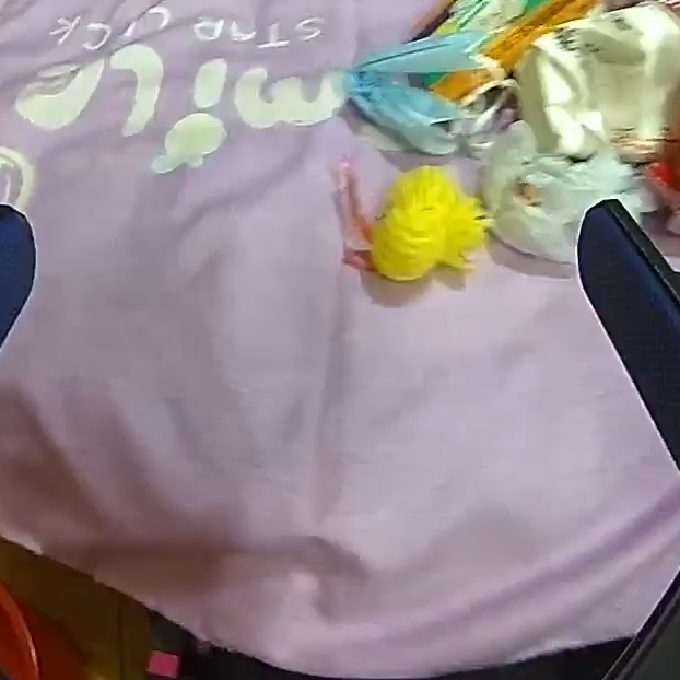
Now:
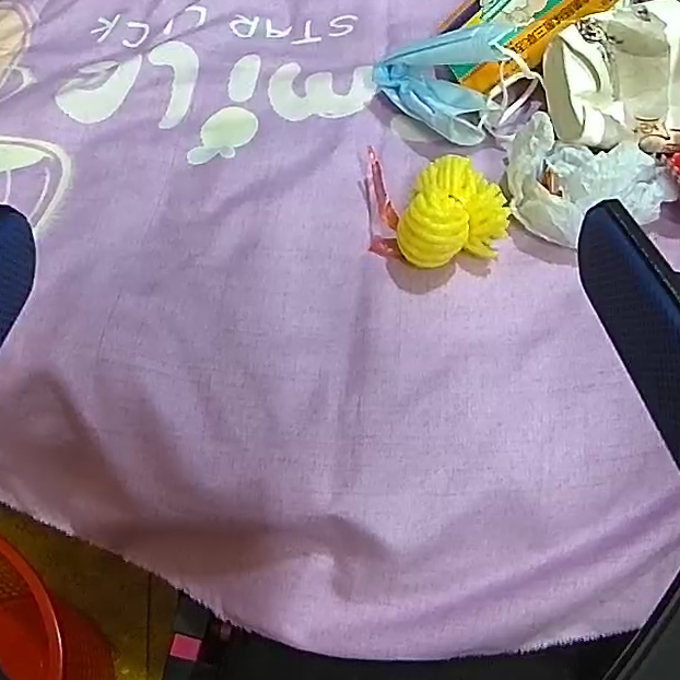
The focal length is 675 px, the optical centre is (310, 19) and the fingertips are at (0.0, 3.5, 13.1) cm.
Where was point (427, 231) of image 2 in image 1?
[403, 244]
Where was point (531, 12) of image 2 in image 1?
[507, 18]
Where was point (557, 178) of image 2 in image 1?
[534, 189]
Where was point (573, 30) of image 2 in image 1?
[549, 37]
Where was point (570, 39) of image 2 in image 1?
[546, 47]
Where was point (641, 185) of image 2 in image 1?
[620, 195]
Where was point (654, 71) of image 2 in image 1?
[630, 80]
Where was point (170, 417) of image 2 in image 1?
[142, 435]
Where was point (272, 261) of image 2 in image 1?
[244, 275]
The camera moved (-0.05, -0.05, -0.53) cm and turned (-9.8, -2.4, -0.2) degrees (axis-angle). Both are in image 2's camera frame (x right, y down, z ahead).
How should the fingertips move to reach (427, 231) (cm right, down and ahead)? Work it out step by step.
Same point in image 1: (403, 244)
Lens distortion: too large to triangulate
Depth ≈ 27.2 cm
Right of the camera ≈ 4.9 cm
Down from the camera ≈ 8.9 cm
Offset = (right, down, depth) - fingertips = (4.9, 8.9, 27.2) - (0.0, 3.5, 13.1) = (4.9, 5.4, 14.1) cm
Between the fingers? no
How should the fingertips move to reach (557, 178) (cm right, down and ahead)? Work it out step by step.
Same point in image 1: (534, 189)
Lens distortion: too large to triangulate
Depth ≈ 28.5 cm
Right of the camera ≈ 11.1 cm
Down from the camera ≈ 7.2 cm
Offset = (right, down, depth) - fingertips = (11.1, 7.2, 28.5) - (0.0, 3.5, 13.1) = (11.1, 3.7, 15.4) cm
Between the fingers? no
